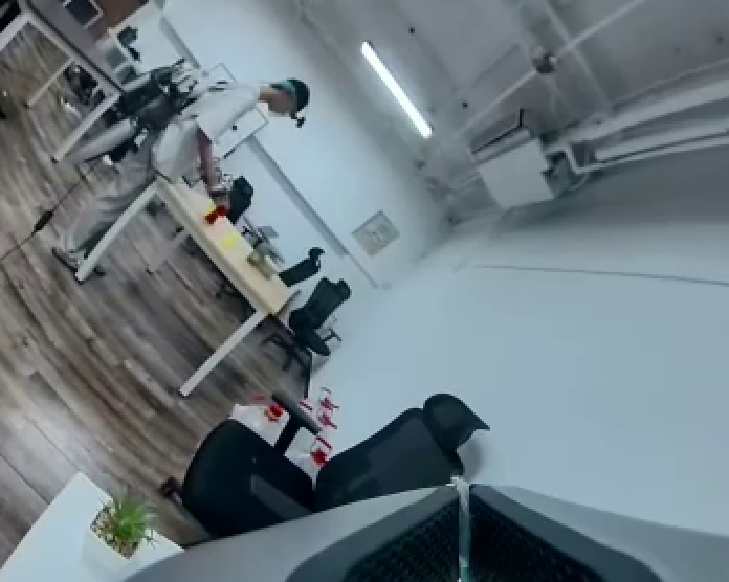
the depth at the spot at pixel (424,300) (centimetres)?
314.1 centimetres
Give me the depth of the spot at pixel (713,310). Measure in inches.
26.7 inches
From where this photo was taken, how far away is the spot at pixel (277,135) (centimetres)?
460.2 centimetres
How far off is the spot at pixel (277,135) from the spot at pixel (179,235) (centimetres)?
259.8 centimetres
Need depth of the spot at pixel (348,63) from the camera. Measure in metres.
4.474 metres
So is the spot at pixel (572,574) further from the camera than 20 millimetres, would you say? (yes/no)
yes
